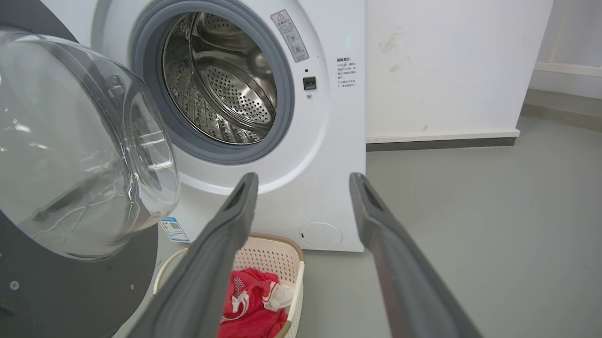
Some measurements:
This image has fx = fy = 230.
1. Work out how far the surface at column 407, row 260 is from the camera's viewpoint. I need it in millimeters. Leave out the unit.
68
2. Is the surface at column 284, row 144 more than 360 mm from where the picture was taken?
yes
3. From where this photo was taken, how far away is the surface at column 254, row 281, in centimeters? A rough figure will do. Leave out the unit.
58
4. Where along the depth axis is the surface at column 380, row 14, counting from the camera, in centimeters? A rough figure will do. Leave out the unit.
81
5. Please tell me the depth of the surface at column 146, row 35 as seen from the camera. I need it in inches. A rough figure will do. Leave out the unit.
17
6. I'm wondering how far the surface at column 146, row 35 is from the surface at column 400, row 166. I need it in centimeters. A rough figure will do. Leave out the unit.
94
